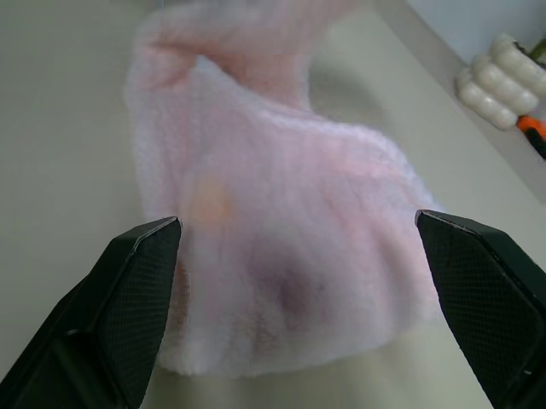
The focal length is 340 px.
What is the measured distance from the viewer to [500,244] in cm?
7.1

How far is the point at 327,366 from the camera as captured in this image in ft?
0.38

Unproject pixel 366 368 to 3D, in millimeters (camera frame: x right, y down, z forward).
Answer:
(36, 61, 123)

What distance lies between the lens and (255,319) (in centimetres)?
10.7

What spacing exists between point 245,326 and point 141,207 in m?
0.06

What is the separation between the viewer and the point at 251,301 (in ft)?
0.36

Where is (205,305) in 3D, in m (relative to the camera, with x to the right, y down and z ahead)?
(-0.019, 0.030, 0.100)

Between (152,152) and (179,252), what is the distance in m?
0.05

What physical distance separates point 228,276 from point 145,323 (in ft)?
0.12

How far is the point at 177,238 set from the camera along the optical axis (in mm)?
98

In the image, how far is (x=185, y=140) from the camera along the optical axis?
12.9 centimetres

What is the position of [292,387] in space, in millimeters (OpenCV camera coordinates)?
(8, 59, 106)

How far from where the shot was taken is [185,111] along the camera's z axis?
0.449ft

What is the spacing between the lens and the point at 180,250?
0.10m

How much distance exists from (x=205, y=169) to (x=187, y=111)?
1.23 inches

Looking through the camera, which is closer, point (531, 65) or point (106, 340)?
point (106, 340)

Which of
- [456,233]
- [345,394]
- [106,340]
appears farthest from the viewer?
[345,394]

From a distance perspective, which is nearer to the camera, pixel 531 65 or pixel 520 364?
pixel 520 364

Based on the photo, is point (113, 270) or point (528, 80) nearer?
point (113, 270)

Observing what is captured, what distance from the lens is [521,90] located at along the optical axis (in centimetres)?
43.1

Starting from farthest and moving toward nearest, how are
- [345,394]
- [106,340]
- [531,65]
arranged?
[531,65]
[345,394]
[106,340]

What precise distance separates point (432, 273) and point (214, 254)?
2.60 inches
